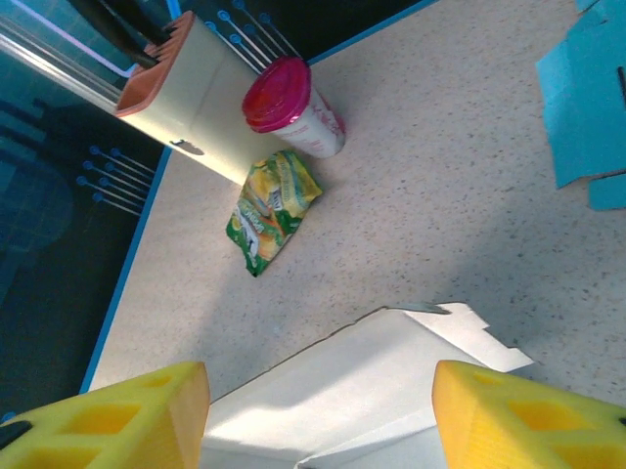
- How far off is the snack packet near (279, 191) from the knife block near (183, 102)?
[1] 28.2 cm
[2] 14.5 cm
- [2]
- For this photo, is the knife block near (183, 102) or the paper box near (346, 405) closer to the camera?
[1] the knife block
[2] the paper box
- [2]
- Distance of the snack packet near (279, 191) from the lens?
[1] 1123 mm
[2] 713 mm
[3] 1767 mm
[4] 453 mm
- [4]
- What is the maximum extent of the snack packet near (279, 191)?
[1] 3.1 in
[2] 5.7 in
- [2]
